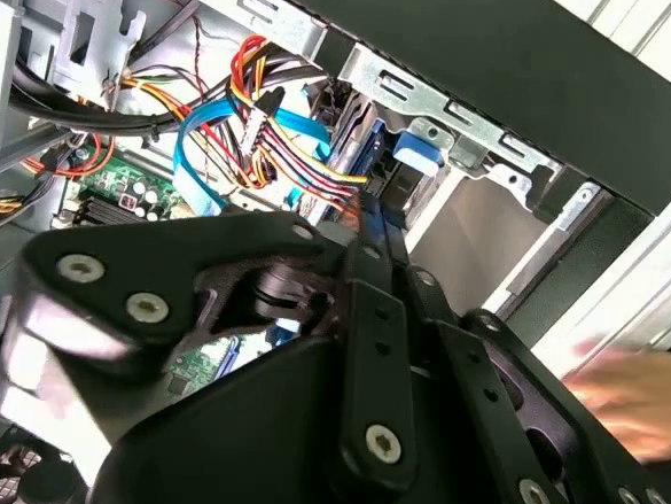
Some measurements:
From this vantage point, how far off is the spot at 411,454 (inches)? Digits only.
2.5

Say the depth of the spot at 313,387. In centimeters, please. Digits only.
7.7

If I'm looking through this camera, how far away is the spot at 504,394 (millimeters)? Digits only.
86

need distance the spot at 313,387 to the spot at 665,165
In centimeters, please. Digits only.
14.6

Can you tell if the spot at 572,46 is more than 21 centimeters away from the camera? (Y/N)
N

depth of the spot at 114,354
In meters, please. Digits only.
0.065

